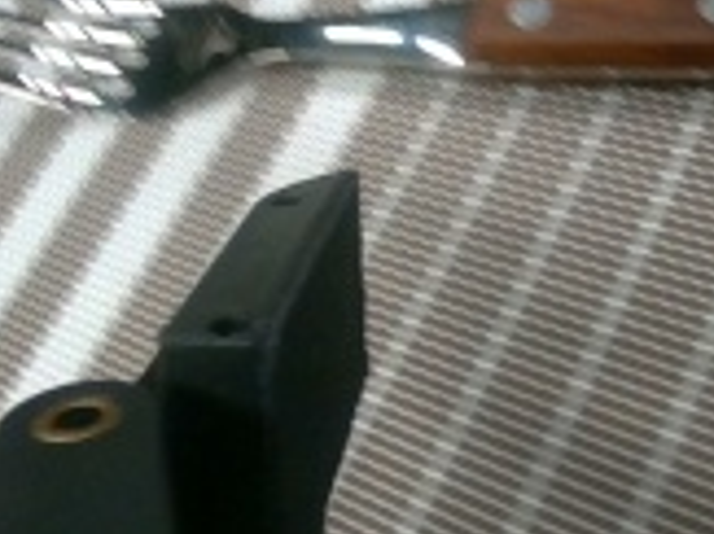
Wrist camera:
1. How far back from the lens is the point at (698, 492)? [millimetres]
roughly 105 millimetres
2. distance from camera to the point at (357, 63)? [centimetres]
roughly 15.4 centimetres
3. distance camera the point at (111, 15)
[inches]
roughly 7.3 inches
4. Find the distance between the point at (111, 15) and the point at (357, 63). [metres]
roughly 0.058 metres
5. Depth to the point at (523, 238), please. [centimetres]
roughly 12.8 centimetres
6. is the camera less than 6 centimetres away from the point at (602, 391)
no
